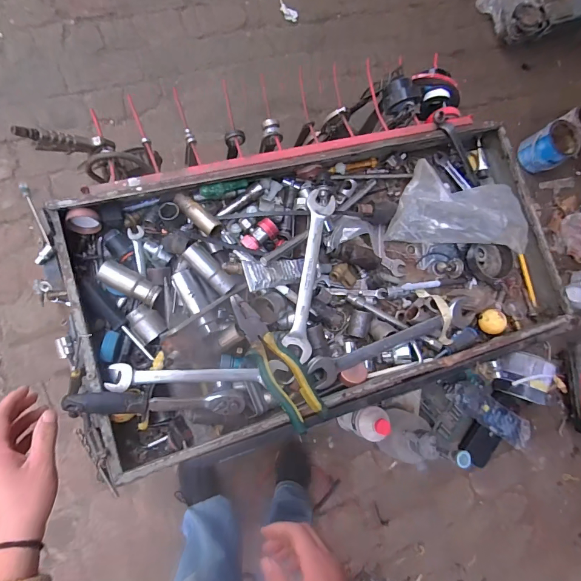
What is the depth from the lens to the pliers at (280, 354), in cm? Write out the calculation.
Opposite edges: (233, 294), (305, 431)
Physical size across the line of sight ≈ 20.2 cm
Apparent size = sqrt((305 - 233)^2 + (431 - 294)^2) = 155 px
Focal length ≈ 360 px
Distance from the camera = focal length * physical size / apparent size = 360 * 20.2 / 155 = 46.9 cm
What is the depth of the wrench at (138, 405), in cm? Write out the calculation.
Opposite edges: (62, 402), (246, 402)
Physical size across the line of sight ≈ 22.3 cm
Apparent size = 246 - 62 = 184 px
Distance from the camera = focal length * physical size / apparent size = 360 * 22.3 / 184 = 43.6 cm
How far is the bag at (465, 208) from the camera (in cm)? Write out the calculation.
Opposite edges: (389, 222), (528, 236)
Physical size across the line of sight ≈ 21.8 cm
Apparent size = sqrt((528 - 389)^2 + (236 - 222)^2) = 140 px
Distance from the camera = focal length * physical size / apparent size = 360 * 21.8 / 140 = 56.1 cm
